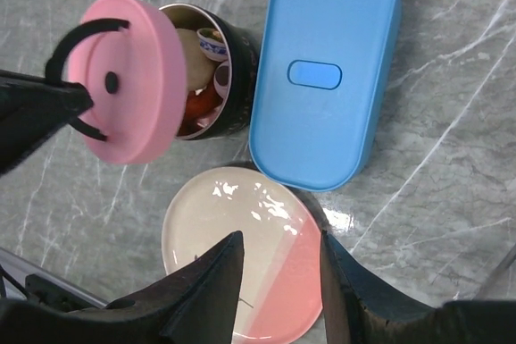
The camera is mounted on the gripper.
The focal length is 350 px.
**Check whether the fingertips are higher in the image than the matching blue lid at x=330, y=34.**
no

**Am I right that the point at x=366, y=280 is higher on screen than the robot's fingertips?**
no

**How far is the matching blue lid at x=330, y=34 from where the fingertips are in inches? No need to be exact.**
8 inches

